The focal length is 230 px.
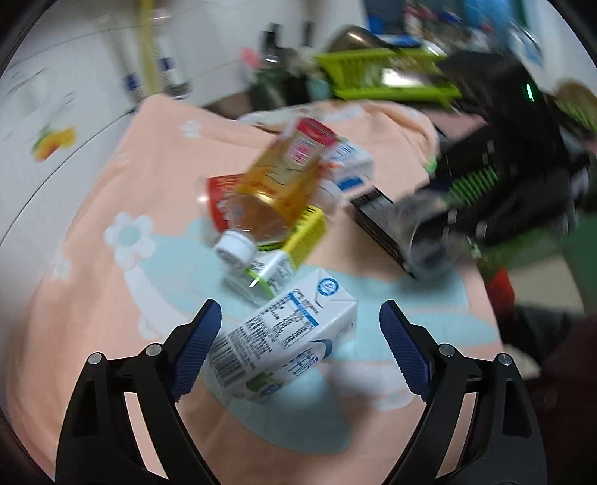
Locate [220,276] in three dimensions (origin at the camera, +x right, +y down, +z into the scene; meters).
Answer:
(-0.097, 0.042, 0.264)

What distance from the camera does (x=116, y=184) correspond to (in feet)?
0.984

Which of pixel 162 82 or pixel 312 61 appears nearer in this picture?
pixel 162 82

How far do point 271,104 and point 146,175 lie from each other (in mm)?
476

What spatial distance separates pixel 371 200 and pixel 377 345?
16.4 cm

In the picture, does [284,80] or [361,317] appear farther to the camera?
[284,80]

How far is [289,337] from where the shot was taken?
0.441ft

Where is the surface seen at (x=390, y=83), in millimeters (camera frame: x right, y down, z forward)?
(243, -426, 478)

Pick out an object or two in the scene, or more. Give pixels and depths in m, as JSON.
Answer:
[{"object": "cup", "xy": [421, 238], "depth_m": 0.157}, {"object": "white-and-blue milk carton", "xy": [283, 343], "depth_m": 0.132}, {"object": "green tray", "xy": [388, 75], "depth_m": 0.458}]

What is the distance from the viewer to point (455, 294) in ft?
0.596

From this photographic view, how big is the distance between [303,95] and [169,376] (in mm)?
785

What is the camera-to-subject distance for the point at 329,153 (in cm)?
22.7

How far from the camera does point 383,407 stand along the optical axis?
5.35 inches

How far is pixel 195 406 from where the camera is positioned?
0.523 ft

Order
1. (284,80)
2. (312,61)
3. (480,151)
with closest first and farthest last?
1. (480,151)
2. (312,61)
3. (284,80)

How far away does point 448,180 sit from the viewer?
16.3 centimetres

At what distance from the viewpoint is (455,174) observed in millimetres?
164

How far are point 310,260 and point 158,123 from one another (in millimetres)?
412
